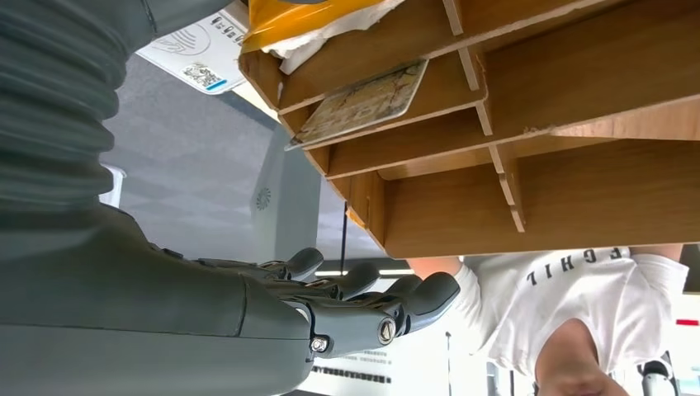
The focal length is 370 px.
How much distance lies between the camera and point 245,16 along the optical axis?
20.6 centimetres

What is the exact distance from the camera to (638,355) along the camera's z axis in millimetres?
659

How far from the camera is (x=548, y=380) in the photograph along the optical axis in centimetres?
63.1

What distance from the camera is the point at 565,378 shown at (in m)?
0.62

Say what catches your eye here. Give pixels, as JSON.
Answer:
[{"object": "patterned card", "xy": [363, 103]}]

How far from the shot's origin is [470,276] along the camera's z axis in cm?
69.1

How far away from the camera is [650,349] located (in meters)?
0.66
